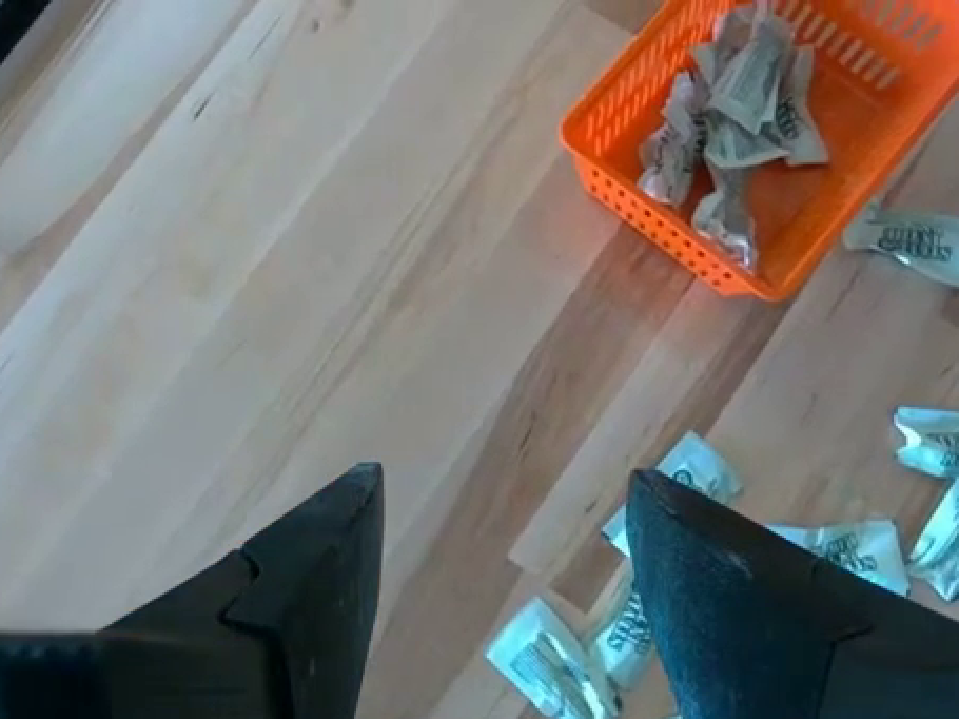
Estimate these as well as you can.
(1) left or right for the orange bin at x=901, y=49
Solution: Looks like right.
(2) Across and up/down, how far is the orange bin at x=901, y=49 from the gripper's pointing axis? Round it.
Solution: Shift 8 inches right and 4 inches up.
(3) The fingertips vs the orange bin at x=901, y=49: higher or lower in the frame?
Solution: In the frame, the fingertips appear lower than the orange bin at x=901, y=49.
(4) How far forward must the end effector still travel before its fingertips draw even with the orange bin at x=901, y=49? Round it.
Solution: 10 inches in the pointing direction.
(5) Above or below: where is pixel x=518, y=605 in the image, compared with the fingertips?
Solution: In the image, pixel x=518, y=605 is below the fingertips.
